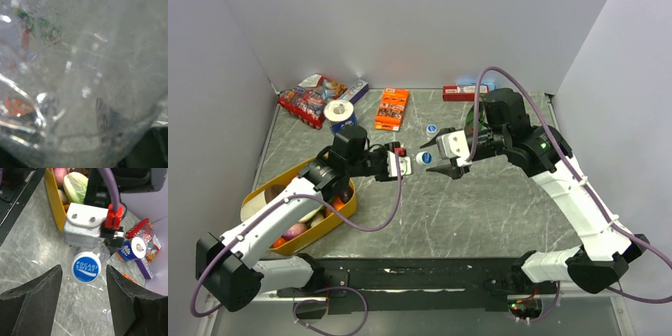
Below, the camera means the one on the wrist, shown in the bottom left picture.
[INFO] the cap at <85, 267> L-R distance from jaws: 0.3 centimeters to the right
